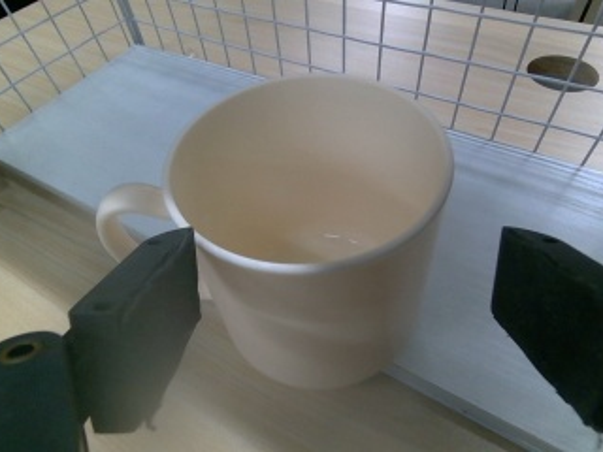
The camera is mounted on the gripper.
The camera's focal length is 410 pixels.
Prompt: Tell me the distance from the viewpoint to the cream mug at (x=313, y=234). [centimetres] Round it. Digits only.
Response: 19

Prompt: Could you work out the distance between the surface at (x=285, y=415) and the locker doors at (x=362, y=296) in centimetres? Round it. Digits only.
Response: not in the image

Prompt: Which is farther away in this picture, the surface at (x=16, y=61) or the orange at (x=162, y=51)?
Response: orange not visible

